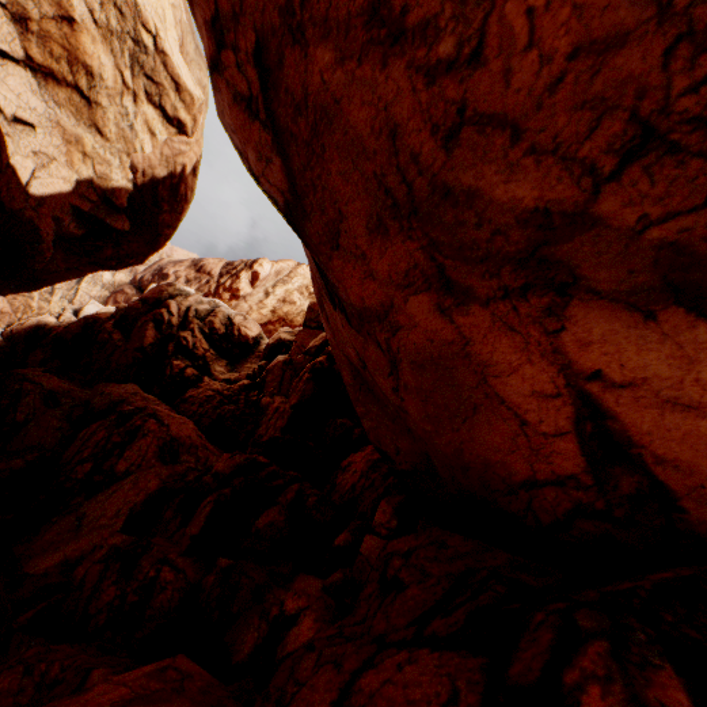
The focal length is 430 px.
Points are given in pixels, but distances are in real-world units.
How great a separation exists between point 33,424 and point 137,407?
26.0 feet

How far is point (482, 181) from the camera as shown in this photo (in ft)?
16.9

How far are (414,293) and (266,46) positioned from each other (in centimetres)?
406

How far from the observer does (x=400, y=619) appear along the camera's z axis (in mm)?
7174

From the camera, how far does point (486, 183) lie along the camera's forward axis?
16.8 feet

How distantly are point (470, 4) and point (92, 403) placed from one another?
2979 centimetres

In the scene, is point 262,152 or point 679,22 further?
point 262,152

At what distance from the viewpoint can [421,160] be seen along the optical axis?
545cm

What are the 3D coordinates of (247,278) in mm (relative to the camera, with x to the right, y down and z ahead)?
(-10279, -7220, 41507)

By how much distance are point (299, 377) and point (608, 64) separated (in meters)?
24.2

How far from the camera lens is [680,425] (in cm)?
569

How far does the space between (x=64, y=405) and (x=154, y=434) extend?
10285 mm

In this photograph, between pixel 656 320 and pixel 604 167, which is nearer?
pixel 604 167

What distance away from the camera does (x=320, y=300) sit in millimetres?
11716

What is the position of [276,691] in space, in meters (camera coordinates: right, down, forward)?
(-1.18, 5.09, 6.49)

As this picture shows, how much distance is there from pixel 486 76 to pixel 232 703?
1165cm

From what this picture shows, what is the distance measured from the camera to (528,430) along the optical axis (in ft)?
24.0

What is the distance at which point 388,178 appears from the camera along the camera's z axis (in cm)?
590

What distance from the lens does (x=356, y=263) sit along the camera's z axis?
752cm

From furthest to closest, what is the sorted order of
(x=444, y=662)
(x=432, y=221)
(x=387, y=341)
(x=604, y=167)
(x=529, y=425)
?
(x=387, y=341), (x=529, y=425), (x=432, y=221), (x=444, y=662), (x=604, y=167)

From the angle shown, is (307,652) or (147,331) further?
(147,331)

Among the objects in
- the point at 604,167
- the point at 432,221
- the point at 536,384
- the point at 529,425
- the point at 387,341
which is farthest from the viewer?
the point at 387,341

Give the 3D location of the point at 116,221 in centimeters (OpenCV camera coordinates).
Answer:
(-1222, -677, 2188)
